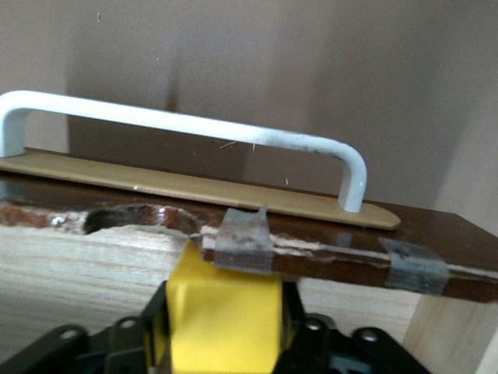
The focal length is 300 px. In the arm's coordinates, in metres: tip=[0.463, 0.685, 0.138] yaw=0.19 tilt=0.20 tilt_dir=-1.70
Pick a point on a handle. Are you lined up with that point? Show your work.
Handle: pixel (16, 103)
Where the gripper would land: (231, 297)
Error right in the image ≈ -0.084 m
Error up in the image ≈ 0.103 m
Image right, in the arm's axes = (cos(yaw), sin(yaw)) = (cos(0.19), sin(0.19)) = (0.982, 0.189)
Image up, in the arm's axes = (-sin(yaw), cos(yaw)) = (-0.189, 0.982)
Move = error right * image right + error up * image up = -0.084 * (0.982, 0.189) + 0.103 * (-0.189, 0.982) = (-0.102, 0.085) m
Target = tip + move = (0.463, 0.685) + (-0.102, 0.085) = (0.361, 0.770) m
Length of the move = sqrt((-0.102)^2 + 0.085^2) = 0.133 m
Lined up (within 0.02 m)? 0.133 >= 0.02, so no
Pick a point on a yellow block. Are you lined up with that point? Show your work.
Yellow block: pixel (226, 312)
Where the gripper would land: (231, 297)
Error right in the image ≈ 0.002 m
Error up in the image ≈ 0.018 m (measured parallel to the ground, though from here the point appears below the landing spot)
Image right, in the arm's axes = (cos(yaw), sin(yaw)) = (cos(0.19), sin(0.19)) = (0.982, 0.189)
Image up, in the arm's axes = (-sin(yaw), cos(yaw)) = (-0.189, 0.982)
Move = error right * image right + error up * image up = 0.002 * (0.982, 0.189) + 0.018 * (-0.189, 0.982) = (-0.001, 0.018) m
Target = tip + move = (0.463, 0.685) + (-0.001, 0.018) = (0.462, 0.703) m
Length of the move = sqrt((-0.001)^2 + 0.018^2) = 0.018 m
Lined up (within 0.02 m)? 0.018 < 0.02, so yes
